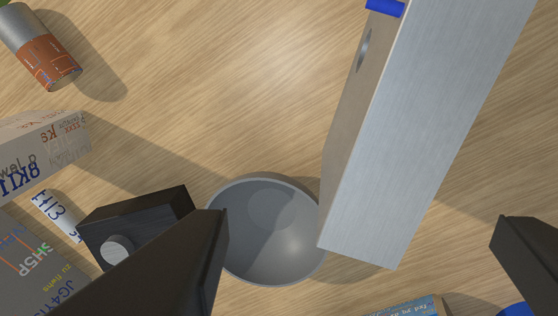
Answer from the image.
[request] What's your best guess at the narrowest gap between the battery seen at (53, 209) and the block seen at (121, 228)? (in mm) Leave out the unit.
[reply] 13
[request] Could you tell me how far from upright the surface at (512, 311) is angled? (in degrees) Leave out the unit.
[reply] 8
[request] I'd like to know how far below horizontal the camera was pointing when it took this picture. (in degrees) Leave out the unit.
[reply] 65
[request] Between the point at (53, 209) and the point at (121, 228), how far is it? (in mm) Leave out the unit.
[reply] 68
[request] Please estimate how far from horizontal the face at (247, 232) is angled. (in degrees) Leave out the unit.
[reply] 34
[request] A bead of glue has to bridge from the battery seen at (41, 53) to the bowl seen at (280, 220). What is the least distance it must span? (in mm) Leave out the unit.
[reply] 119
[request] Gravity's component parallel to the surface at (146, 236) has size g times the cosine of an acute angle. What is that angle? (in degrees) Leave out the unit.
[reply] 90
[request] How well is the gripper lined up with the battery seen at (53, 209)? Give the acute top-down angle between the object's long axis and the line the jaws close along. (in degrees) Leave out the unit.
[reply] 52
